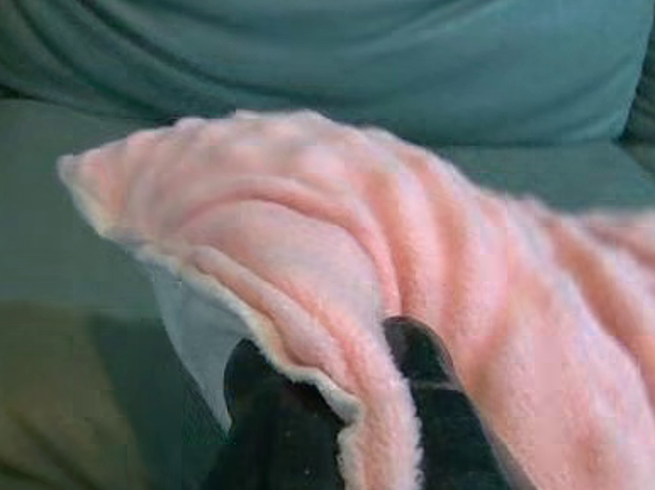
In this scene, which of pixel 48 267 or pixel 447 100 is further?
pixel 447 100

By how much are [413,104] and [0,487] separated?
347mm

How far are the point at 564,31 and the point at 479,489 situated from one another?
0.491 m

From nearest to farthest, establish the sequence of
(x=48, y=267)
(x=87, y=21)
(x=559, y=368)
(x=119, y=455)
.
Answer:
(x=559, y=368), (x=119, y=455), (x=48, y=267), (x=87, y=21)

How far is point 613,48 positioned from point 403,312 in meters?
0.473

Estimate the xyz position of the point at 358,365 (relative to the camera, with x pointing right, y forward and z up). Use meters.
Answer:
(0.003, 0.071, -0.012)

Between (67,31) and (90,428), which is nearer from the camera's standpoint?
(90,428)

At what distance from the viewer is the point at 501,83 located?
1.627 ft

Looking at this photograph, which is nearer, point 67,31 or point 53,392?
point 53,392

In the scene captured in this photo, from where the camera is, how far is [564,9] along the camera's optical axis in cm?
49.2

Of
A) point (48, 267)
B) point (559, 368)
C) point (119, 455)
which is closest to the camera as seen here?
point (559, 368)

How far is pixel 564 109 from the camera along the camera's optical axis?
527 millimetres

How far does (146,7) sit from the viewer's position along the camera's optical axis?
423 millimetres

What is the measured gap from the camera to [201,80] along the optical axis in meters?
0.442

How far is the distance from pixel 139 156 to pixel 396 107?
308mm

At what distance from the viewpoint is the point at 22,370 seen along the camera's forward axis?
289 mm

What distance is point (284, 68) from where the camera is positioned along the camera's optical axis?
17.52 inches

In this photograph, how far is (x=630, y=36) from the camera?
0.528m

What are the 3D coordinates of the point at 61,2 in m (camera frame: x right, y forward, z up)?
(-0.162, 0.428, 0.148)

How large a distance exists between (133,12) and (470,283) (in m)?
0.365

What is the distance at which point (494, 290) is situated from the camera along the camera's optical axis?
0.401ft

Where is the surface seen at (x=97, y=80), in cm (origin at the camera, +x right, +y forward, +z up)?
(-14.6, 44.3, 10.4)
